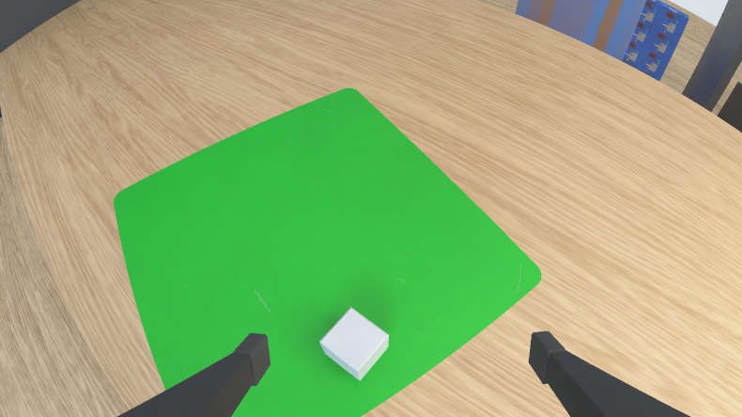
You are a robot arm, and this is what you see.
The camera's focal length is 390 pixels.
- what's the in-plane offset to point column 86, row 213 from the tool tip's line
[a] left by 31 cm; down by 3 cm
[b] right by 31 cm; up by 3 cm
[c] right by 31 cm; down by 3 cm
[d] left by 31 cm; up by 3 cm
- d
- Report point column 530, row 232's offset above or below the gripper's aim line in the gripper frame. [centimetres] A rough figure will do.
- Up by 2 cm
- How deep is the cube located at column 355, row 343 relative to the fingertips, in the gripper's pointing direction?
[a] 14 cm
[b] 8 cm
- b
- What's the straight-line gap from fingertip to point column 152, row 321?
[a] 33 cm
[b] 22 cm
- b
